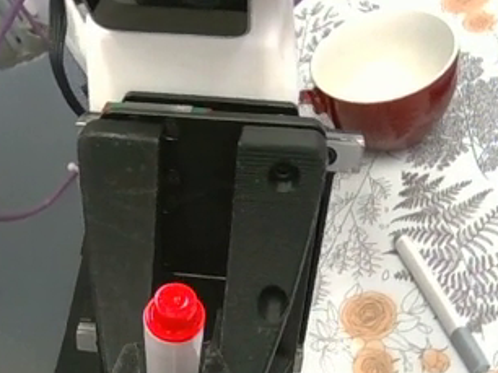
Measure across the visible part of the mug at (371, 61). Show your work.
Actual size ≈ 11.3 cm
Endpoints: (330, 33), (445, 110)
Apparent size = √((445 - 330)² + (110 - 33)²) = 138 px
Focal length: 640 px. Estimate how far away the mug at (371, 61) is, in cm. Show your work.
Distance = focal length × actual size / apparent size = 640 × 11.3 / 138 = 52.4 cm
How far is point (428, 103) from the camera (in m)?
0.470
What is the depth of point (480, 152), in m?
0.503
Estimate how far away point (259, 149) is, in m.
0.161
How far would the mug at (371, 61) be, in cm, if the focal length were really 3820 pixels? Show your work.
Distance = focal length × actual size / apparent size = 3820 × 11.3 / 138 = 312.8 cm
